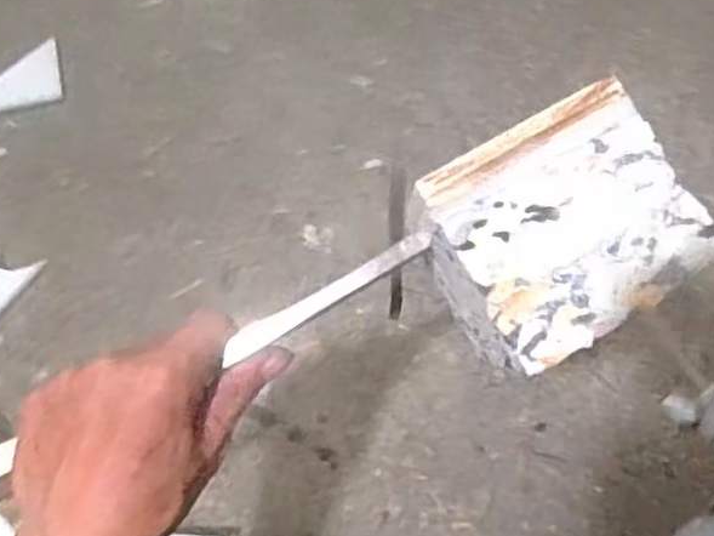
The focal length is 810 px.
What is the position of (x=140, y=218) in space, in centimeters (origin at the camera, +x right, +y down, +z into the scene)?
(-21.5, -5.1, 86.5)

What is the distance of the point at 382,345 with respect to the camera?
0.757 meters

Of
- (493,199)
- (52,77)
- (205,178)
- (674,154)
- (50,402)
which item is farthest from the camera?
(52,77)

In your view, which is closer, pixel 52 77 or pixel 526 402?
pixel 526 402

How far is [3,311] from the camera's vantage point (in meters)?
0.838

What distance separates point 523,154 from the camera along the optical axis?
332mm

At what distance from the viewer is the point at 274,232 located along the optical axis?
0.843 metres

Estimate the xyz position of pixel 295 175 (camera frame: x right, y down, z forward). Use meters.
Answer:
(-0.065, -0.103, 0.910)

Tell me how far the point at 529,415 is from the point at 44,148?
1.939 feet

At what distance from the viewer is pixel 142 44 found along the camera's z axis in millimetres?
966

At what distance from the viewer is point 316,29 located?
3.114 ft

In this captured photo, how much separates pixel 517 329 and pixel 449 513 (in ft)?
1.277

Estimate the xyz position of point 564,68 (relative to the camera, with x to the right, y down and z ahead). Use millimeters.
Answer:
(232, -223, 872)

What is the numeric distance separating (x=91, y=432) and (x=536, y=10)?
753 mm

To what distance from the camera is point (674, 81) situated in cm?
80.9

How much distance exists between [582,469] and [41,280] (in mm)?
551

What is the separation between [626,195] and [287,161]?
24.37 inches

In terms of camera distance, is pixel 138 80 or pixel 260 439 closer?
pixel 260 439

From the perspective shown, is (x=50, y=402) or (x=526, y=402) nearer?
(x=50, y=402)

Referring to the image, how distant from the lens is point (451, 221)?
329mm

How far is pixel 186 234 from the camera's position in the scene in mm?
843

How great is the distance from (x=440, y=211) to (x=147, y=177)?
0.616 metres

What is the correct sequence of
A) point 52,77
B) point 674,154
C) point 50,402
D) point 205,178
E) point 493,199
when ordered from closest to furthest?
point 493,199 < point 50,402 < point 674,154 < point 205,178 < point 52,77
